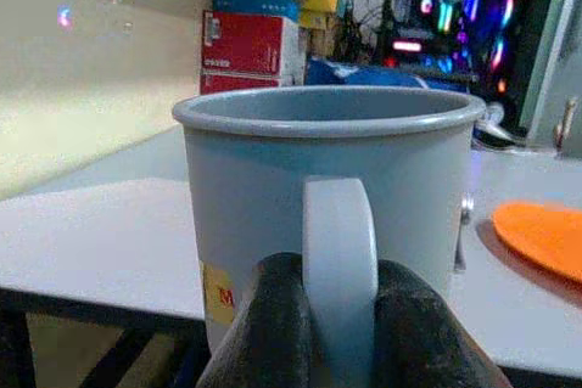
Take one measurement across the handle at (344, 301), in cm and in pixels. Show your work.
Real span ≈ 1.0 cm
Edges: (309, 301), (374, 301)
Span in the image = 374 - 309 = 65 px
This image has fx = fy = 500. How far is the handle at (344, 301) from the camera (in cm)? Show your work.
Distance from the camera = focal length * real span / span in the image = 500 * 1.0 / 65 = 7.7 cm
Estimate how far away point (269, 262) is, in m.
0.10
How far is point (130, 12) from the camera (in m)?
0.68
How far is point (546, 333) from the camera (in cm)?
31.6
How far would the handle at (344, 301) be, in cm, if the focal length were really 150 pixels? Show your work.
Distance from the camera = focal length * real span / span in the image = 150 * 1.0 / 65 = 2.3 cm
